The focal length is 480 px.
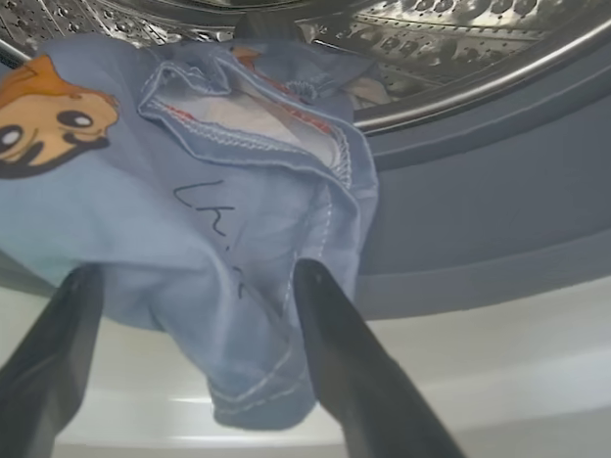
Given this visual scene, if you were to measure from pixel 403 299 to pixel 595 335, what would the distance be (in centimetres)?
9.6

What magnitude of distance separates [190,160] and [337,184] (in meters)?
0.043

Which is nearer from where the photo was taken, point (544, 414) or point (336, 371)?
point (336, 371)

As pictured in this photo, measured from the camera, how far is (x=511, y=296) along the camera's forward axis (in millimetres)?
156

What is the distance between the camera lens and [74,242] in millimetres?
93

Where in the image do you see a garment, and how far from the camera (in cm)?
(172, 221), 9.8 cm

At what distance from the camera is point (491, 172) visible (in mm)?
176

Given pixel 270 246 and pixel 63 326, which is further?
pixel 270 246

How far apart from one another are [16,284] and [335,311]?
0.311ft

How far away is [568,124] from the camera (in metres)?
0.174

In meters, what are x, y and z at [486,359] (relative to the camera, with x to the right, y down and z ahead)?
(0.071, 0.052, 0.214)

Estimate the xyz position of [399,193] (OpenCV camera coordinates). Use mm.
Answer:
(31, -13, 177)

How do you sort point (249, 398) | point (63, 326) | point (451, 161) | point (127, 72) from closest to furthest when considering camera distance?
point (63, 326) < point (249, 398) < point (127, 72) < point (451, 161)

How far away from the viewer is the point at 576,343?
0.210 m

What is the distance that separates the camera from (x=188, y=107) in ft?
0.483

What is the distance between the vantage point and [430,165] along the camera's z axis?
18.5 cm

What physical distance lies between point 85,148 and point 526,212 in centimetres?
13.1

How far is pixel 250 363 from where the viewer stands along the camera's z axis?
0.103m
